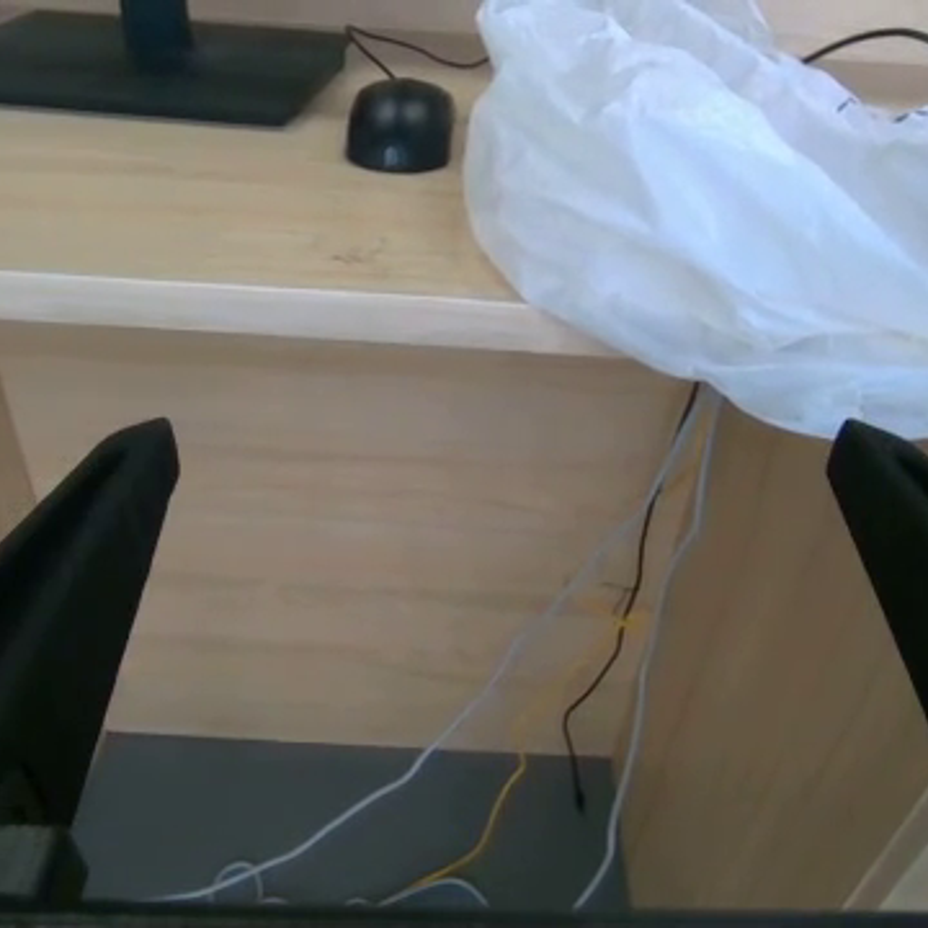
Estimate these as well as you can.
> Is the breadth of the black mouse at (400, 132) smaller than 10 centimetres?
Yes.
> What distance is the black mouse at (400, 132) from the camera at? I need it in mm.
Around 394 millimetres.
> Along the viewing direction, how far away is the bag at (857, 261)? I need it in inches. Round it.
Around 9 inches.
